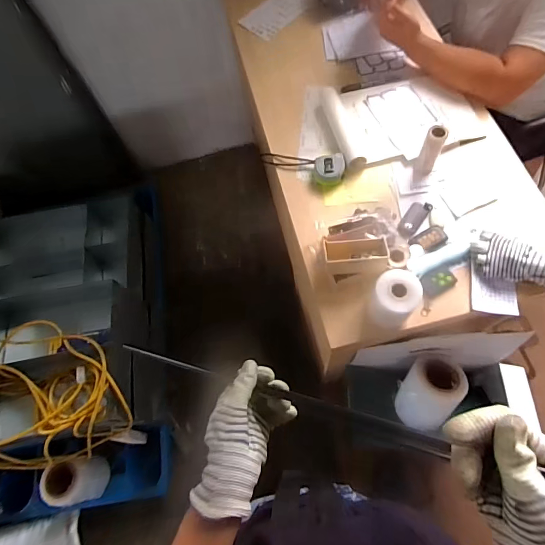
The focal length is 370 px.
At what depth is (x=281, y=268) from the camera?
1.61m

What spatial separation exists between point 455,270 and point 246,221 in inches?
41.35

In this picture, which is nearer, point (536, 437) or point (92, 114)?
point (536, 437)

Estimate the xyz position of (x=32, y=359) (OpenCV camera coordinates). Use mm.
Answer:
(-655, 237, 1009)

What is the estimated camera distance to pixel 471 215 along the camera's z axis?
73.3 cm

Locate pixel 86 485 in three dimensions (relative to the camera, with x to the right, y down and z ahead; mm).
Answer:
(-522, 597, 1038)

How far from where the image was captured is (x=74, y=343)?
993mm

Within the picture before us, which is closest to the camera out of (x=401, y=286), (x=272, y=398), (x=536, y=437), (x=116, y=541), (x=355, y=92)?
(x=536, y=437)

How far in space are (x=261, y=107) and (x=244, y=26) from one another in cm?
27.4

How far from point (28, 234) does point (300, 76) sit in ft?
3.65

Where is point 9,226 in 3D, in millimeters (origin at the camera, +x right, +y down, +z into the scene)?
(-922, -162, 1298)

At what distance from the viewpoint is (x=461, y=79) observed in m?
0.83

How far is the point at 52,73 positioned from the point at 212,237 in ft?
2.54

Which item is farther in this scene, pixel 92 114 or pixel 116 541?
pixel 92 114

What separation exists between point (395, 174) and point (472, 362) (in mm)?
481

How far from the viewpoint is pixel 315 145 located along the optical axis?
0.83 metres

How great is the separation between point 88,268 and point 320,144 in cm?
85.0

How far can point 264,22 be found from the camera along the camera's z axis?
982mm

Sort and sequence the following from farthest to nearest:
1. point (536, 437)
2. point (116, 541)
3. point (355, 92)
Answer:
1. point (116, 541)
2. point (355, 92)
3. point (536, 437)

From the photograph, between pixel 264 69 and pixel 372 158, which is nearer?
pixel 372 158

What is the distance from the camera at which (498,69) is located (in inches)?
30.95

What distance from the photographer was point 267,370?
1.320ft

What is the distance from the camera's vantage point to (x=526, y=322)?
1.36m
